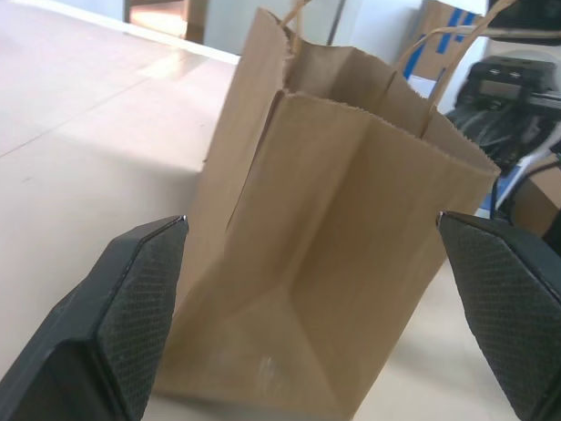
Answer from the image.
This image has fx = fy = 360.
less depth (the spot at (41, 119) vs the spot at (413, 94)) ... spot at (413, 94)
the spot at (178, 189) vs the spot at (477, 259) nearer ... spot at (477, 259)
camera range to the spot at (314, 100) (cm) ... 10.8
